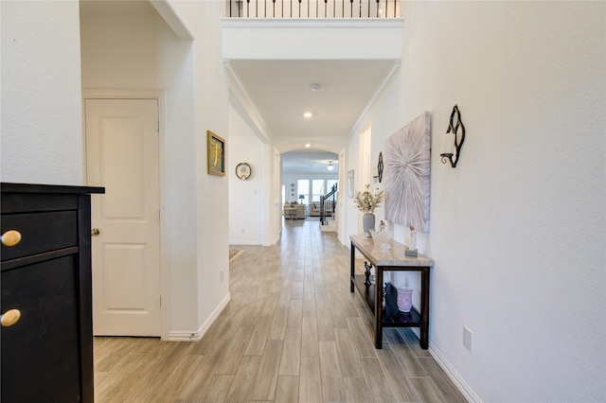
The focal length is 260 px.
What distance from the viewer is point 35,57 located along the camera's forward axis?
2.91ft

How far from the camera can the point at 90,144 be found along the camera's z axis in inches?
86.6

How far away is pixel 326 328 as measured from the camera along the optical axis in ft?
8.00

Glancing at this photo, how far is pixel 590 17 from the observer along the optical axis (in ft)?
3.04

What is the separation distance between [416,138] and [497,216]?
107 centimetres

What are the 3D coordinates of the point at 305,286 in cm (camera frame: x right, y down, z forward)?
(3, 114, 354)

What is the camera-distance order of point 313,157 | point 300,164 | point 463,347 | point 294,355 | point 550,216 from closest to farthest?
1. point 550,216
2. point 463,347
3. point 294,355
4. point 313,157
5. point 300,164

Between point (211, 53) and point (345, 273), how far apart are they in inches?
131

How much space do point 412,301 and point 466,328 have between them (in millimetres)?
802

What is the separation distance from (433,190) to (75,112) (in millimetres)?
2179

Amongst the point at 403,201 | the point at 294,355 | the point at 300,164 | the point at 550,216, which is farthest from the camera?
the point at 300,164

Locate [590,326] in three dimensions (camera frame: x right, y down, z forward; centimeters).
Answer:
(100, 44, 92)

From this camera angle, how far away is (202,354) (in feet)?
6.70

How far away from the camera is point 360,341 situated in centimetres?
222

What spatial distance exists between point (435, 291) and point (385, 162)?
1.53m

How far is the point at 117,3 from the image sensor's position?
204cm

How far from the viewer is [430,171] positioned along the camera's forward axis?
2.10m

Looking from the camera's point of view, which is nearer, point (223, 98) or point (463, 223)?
point (463, 223)

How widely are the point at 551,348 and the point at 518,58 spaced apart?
49.8 inches

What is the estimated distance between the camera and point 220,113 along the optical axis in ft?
8.86

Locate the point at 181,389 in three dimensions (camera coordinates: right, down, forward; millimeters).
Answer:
(-775, 1197, 1683)

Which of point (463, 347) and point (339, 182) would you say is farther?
point (339, 182)

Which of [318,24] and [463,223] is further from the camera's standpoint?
[318,24]
